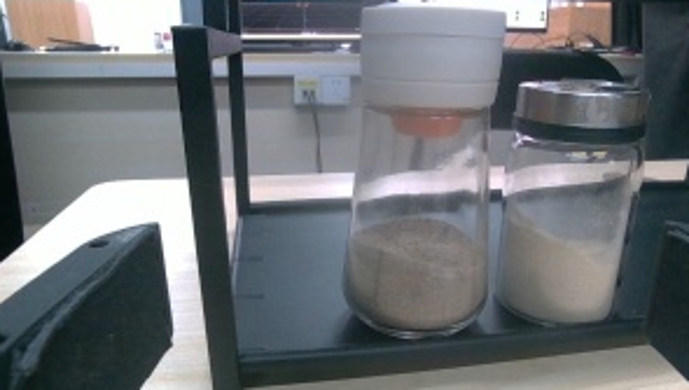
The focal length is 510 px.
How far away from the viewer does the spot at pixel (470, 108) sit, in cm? ~21.6 centimeters
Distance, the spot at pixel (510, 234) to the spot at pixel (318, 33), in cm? ~175.4 centimeters
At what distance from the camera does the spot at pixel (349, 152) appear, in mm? ~1731 millimeters
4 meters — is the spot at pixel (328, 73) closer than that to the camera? Yes
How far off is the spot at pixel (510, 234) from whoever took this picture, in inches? ~11.2 inches
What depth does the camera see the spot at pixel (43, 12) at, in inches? ~141.5 inches
